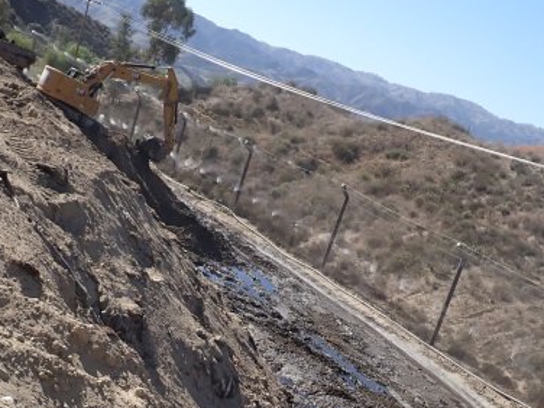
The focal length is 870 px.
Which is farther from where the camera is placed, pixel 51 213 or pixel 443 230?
pixel 443 230

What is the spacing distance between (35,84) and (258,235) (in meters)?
10.2

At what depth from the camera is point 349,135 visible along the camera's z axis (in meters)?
54.1

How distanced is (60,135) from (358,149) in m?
36.9

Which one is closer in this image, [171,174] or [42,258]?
[42,258]

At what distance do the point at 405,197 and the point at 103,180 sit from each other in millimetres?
29708

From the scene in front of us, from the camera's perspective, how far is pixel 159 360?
33.5ft

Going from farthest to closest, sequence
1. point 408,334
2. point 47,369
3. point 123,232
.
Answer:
1. point 408,334
2. point 123,232
3. point 47,369

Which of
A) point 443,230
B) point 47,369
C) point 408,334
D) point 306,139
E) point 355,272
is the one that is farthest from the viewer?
point 306,139

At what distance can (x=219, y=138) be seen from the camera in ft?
136

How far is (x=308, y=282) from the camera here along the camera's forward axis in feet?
79.6

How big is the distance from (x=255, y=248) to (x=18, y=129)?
12.5m

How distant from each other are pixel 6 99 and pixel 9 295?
7.88 meters

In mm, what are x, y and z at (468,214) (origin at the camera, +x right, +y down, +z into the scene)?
(9069, 501, 40020)

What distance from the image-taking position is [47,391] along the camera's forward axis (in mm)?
7767

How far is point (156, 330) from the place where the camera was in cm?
1072

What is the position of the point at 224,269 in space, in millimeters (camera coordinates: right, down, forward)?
(-1107, 1553, 20526)

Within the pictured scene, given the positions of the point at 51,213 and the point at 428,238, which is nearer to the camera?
the point at 51,213

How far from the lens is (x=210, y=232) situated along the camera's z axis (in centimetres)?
2187

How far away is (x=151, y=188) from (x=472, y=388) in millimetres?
9202

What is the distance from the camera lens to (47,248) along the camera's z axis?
9.92 metres

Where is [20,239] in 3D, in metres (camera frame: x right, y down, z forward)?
(-2.74, 0.39, 9.56)

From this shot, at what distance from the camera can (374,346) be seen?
66.4 ft
